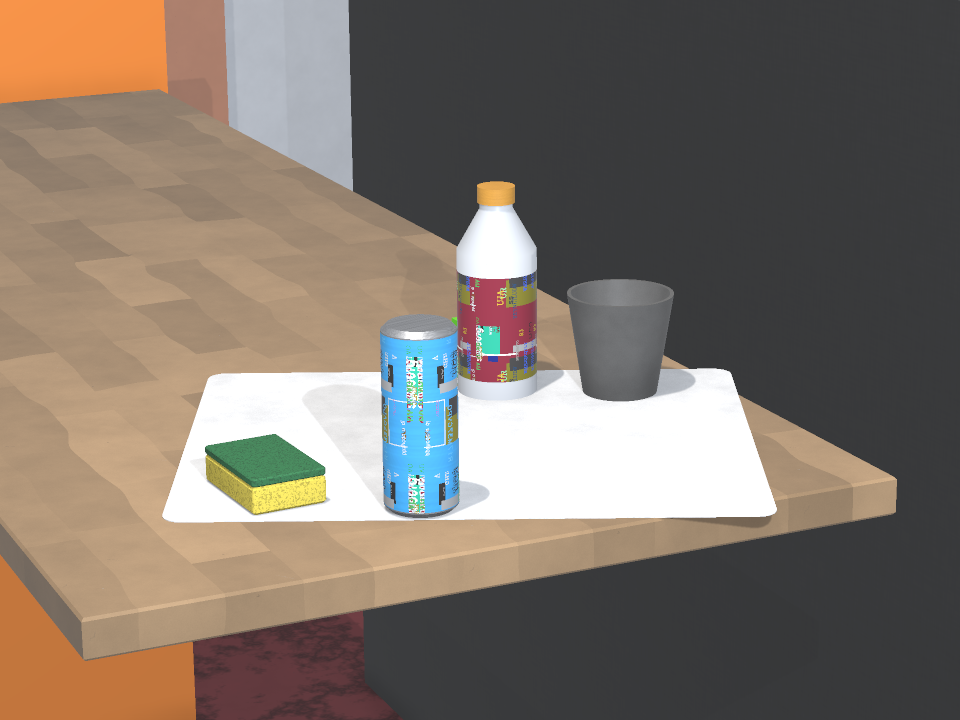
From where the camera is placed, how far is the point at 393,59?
330.1 cm

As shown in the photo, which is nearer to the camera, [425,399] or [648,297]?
[425,399]

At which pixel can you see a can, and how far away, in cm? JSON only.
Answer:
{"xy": [420, 415], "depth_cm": 172.7}

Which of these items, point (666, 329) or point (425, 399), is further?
point (666, 329)

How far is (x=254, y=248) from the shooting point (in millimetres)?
2492

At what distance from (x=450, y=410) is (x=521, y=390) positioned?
0.281 metres

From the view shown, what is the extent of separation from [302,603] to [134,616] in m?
0.114

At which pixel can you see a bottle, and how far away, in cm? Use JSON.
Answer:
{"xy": [496, 300], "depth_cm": 198.5}

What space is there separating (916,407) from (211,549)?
0.829m

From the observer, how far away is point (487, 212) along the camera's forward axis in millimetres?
1985

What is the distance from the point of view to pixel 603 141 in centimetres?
278.7

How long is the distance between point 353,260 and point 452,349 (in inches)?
28.68

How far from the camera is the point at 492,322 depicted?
1990 mm

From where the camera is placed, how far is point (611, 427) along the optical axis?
6.368 feet

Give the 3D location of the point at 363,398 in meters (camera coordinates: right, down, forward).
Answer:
(-0.093, 0.031, 2.017)

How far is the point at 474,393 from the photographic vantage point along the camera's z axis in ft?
6.605

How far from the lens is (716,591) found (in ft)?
8.803

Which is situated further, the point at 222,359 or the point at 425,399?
the point at 222,359

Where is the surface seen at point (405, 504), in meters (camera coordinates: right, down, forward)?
(-0.051, 0.100, 1.748)
